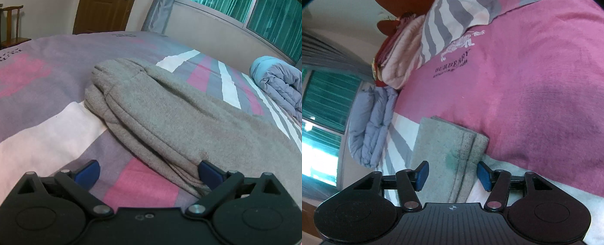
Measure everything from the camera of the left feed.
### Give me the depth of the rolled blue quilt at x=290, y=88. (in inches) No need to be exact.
26

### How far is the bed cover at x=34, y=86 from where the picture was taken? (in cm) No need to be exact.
20

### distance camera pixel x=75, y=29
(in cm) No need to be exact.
154

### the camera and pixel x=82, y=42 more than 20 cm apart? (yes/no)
yes

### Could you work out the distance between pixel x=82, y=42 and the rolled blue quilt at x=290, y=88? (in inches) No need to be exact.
40

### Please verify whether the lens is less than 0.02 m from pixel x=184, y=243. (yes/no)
no

